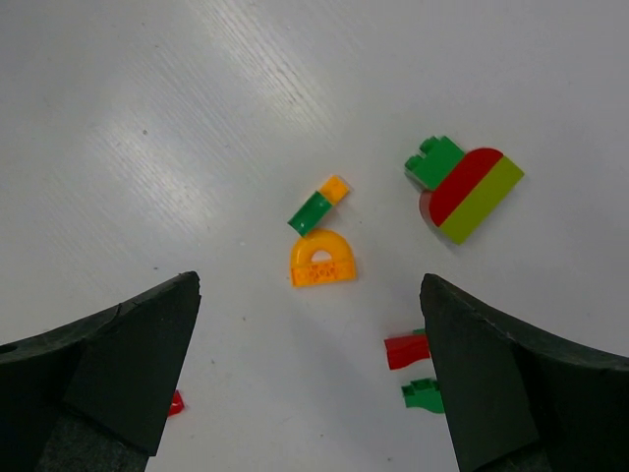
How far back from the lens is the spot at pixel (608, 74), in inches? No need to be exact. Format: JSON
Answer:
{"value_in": 11}
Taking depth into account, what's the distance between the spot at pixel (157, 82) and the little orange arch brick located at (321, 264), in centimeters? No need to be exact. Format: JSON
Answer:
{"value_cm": 18}
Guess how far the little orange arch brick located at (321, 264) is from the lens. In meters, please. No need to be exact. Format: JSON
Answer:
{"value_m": 0.28}
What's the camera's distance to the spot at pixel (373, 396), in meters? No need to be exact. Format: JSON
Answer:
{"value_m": 0.30}
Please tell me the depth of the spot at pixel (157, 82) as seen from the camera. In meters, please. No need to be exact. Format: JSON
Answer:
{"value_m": 0.28}
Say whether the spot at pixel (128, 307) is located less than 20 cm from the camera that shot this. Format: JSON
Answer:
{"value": true}
